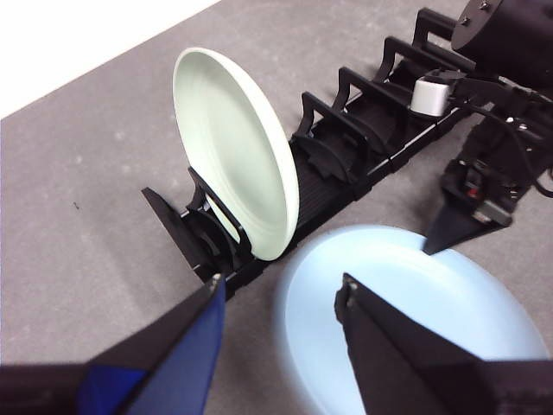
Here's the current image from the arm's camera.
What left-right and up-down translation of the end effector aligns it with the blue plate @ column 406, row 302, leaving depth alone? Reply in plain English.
Needs 11.1 centimeters right and 13.1 centimeters down to point at the blue plate @ column 406, row 302.

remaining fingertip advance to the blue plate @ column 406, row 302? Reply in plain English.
That'd be 18.7 centimeters.

